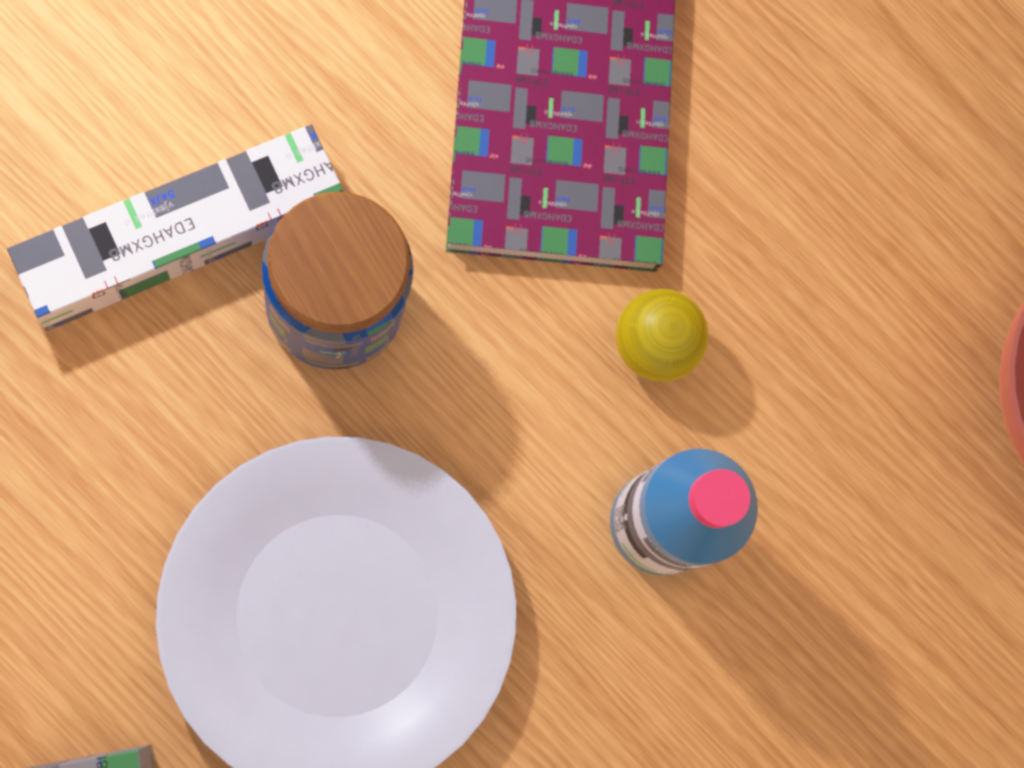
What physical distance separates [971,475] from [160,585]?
50.7 cm

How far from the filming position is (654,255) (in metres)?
0.987

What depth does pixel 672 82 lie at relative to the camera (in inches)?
40.59

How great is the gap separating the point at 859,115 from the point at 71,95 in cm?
50.5

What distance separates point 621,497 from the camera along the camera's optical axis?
95.2cm

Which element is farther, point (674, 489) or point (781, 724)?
point (781, 724)

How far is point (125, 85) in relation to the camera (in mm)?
983

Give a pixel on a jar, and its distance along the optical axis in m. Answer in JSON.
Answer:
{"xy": [336, 280], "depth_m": 0.867}

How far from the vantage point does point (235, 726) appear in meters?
0.908

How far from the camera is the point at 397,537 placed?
3.120 feet

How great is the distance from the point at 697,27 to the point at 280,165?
0.294 metres

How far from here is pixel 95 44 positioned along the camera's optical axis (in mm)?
985

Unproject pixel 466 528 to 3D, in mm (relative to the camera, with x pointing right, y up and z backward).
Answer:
(-27, -86, -943)

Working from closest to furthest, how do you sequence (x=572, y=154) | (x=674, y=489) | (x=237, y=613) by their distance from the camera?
(x=674, y=489), (x=237, y=613), (x=572, y=154)

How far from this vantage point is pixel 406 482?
945 mm

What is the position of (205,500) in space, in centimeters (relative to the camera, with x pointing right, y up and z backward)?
(-17.8, -6.8, -92.1)

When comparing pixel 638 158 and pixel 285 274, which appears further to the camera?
pixel 638 158

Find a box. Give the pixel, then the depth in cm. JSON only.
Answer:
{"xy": [170, 228], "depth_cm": 93.3}

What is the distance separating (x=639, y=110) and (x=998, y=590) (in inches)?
14.87
